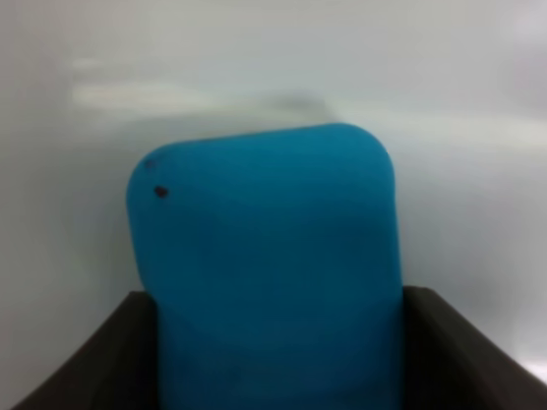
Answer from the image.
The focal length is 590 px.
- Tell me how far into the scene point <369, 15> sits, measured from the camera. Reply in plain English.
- Measured from the camera, point <369, 15> is 132 mm away.
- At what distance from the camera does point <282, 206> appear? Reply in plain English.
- The camera's distance to point <282, 206> comes out to 116 mm.
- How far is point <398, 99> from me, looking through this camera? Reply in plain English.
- The z-distance from the camera to point <398, 99> is 133 mm.
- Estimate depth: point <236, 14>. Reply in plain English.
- Measured from the camera, point <236, 14> is 132 mm away.
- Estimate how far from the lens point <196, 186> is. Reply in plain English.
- The z-distance from the camera to point <196, 186> is 115 mm.
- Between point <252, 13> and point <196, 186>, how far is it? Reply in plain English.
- Going straight from point <196, 186> to point <252, 13> covers 43 mm.
